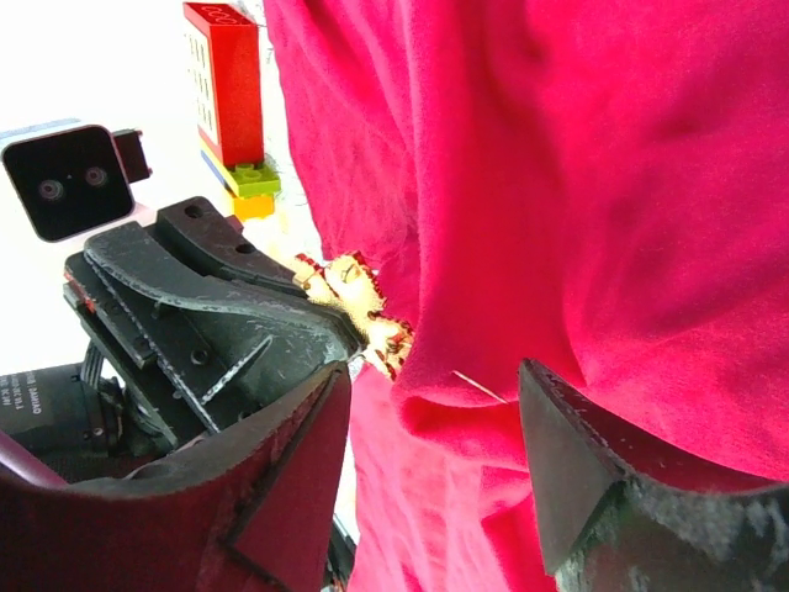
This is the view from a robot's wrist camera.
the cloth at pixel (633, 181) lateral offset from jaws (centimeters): right 5.5
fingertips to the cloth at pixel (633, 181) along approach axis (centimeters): 3.9
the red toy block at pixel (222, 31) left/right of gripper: left
